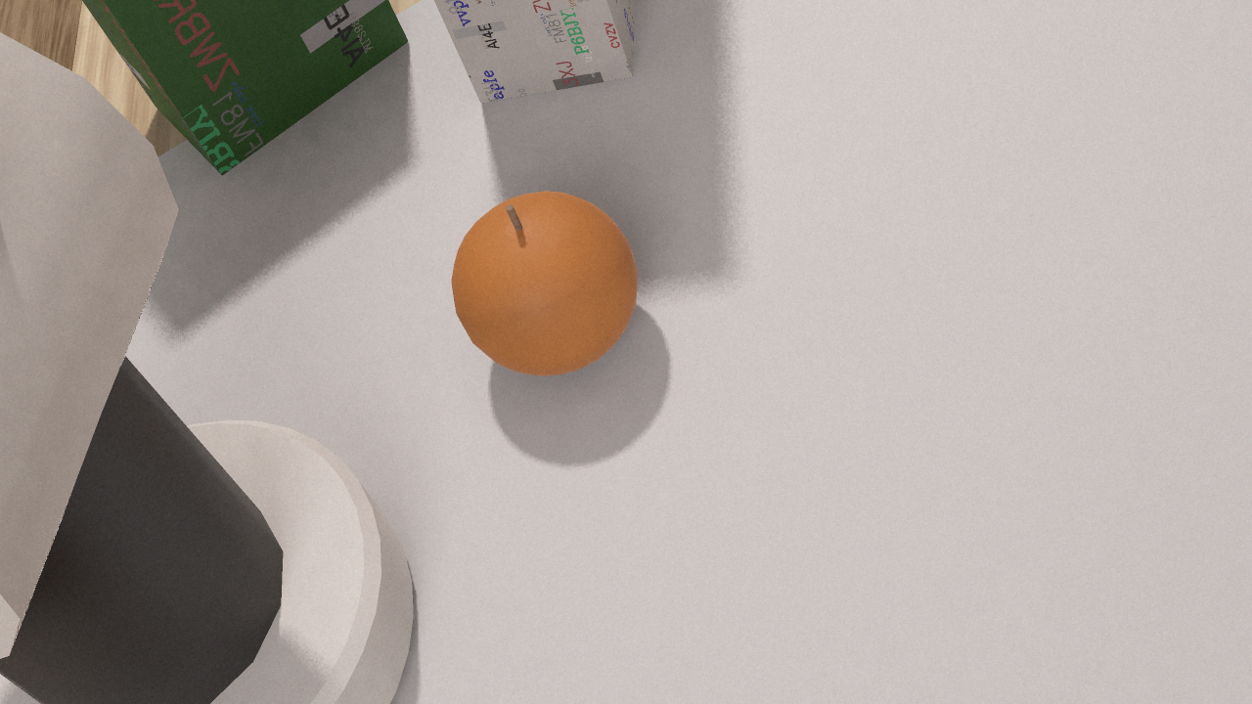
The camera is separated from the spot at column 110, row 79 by 0.692 metres.
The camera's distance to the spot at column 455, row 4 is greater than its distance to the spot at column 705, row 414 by 0.079 metres.
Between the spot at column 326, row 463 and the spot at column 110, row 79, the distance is 0.305 metres.
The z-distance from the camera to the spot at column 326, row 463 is 0.477 metres.
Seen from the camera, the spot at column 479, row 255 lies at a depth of 0.486 metres.
